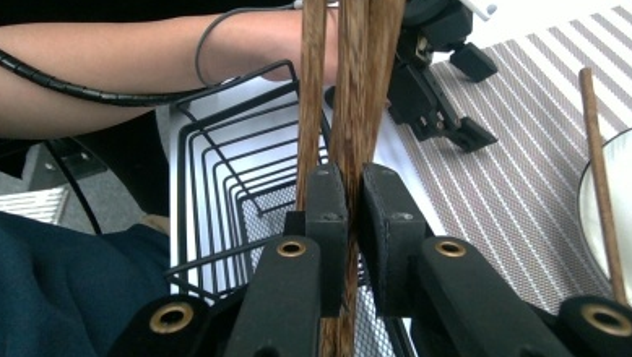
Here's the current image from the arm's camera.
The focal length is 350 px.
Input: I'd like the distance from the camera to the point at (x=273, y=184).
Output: 30.7 cm
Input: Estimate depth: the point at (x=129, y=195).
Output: 118.5 cm
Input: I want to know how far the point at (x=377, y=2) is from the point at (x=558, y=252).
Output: 24.6 cm
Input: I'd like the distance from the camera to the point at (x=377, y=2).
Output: 7.9 cm
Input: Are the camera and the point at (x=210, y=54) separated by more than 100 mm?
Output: yes
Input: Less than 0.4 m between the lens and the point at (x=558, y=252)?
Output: yes
